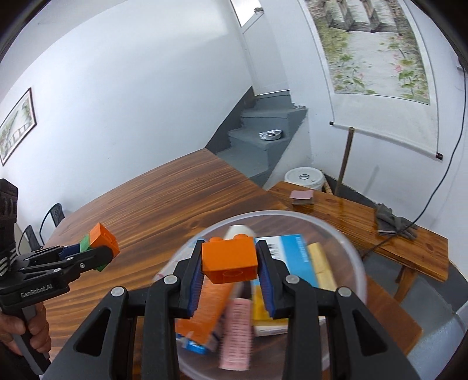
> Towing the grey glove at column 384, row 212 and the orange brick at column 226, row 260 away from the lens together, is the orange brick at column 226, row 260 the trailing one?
Yes.
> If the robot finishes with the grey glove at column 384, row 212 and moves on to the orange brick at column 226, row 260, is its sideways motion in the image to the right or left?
Left.
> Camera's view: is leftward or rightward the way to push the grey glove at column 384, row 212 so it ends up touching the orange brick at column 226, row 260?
Leftward.
